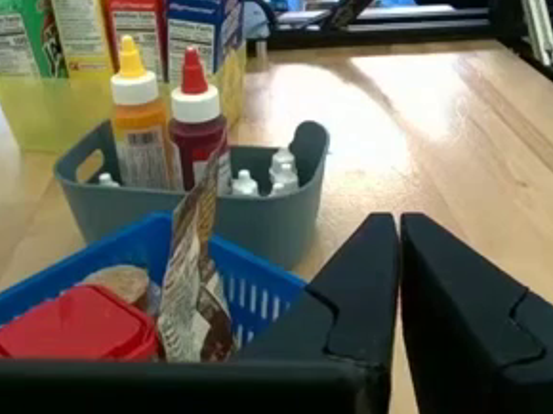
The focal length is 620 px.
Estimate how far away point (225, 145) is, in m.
0.373
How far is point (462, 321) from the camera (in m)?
0.068
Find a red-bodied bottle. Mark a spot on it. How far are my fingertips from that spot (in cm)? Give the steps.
Where the fingertips would meet: pixel (392, 240), depth ≈ 11.0 cm
Red-bodied bottle: pixel (197, 124), depth ≈ 35.4 cm
Forward = object depth - fingertip depth = 35.4 - 11.0 = 24.4 cm
Right of the fingertips ≈ -8.9 cm
Down from the fingertips ≈ -2.3 cm
Total distance = sqrt(forward^2 + right^2 + down^2) = sqrt(24.4^2 + (-8.9)^2 + (-2.3)^2) = 26.1 cm
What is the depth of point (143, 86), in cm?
37.8
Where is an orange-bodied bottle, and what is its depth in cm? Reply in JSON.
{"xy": [142, 119], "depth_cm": 38.2}
